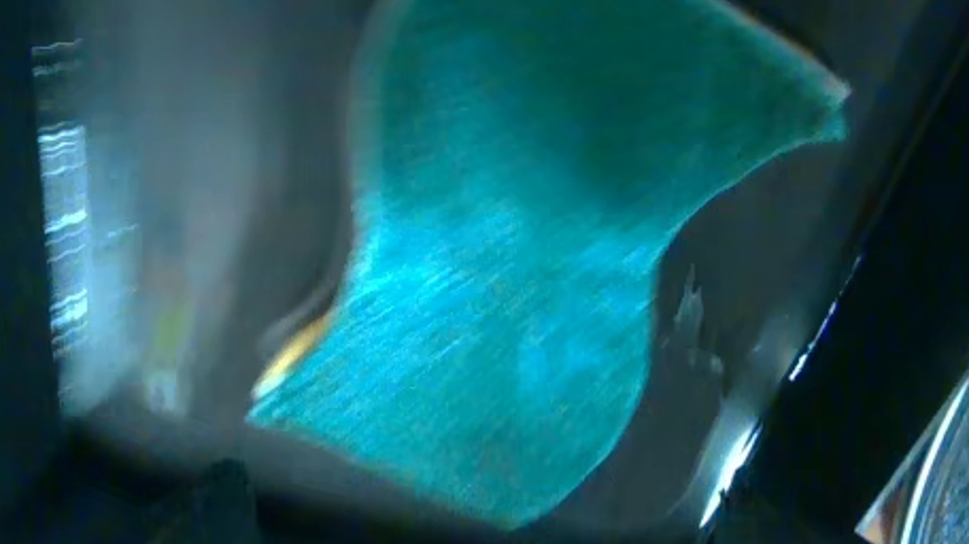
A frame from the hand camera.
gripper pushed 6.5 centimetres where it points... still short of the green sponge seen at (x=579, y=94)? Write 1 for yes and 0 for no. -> 0
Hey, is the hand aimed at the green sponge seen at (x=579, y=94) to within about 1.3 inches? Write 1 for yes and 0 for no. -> 0
